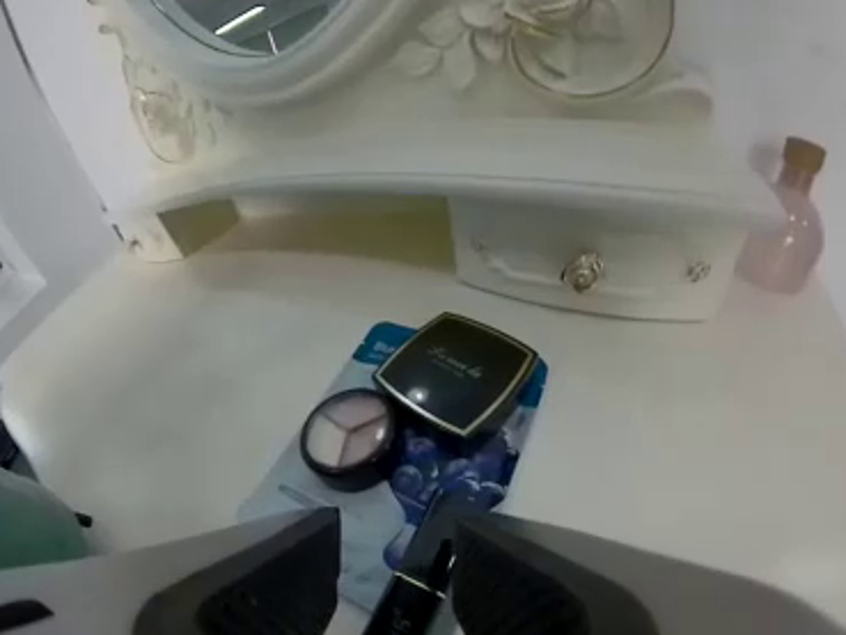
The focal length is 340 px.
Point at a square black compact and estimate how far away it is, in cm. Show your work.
Position in the image: (455, 377)
Endpoints: (404, 342), (513, 409)
Apparent size = sqrt((513 - 404)**2 + (409 - 342)**2) = 128 px
Real size ~ 6.9 cm
Distance = focal length * real size / apparent size = 340 * 6.9 / 128 = 18.3 cm
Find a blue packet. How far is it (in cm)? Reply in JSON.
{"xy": [489, 459], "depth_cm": 15.4}
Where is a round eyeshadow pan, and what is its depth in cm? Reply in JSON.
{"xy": [345, 436], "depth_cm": 16.4}
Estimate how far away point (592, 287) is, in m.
0.184
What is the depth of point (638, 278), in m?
0.170
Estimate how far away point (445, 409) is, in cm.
15.9
